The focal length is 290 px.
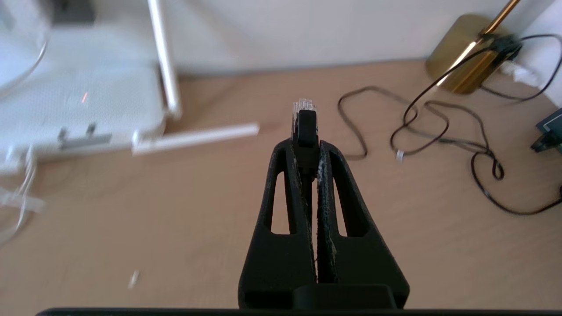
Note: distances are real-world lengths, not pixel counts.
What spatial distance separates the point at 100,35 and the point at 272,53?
0.827ft

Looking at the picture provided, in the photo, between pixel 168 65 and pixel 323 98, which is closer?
pixel 168 65

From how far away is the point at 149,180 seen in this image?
374 mm

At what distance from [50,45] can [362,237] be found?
45.1 cm

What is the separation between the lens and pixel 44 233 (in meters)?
0.320

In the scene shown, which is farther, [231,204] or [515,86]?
[515,86]

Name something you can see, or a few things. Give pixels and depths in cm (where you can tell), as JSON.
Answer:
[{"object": "ethernet cable", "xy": [304, 125]}, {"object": "router", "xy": [66, 103], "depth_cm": 36.5}]

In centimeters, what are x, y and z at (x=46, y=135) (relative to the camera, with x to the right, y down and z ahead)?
(-27.9, -3.1, 33.9)

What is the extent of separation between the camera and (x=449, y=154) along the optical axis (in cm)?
50.2

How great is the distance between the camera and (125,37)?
0.384 metres

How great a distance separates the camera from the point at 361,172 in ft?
1.464

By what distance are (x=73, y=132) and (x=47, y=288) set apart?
0.176 meters

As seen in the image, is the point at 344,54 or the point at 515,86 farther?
the point at 515,86

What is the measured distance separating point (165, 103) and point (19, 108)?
168 millimetres

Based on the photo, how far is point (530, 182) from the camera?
0.504 m

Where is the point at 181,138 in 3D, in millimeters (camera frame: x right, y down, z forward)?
(-136, -33, 394)

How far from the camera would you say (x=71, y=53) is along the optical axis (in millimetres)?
377

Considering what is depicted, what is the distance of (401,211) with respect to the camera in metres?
0.424
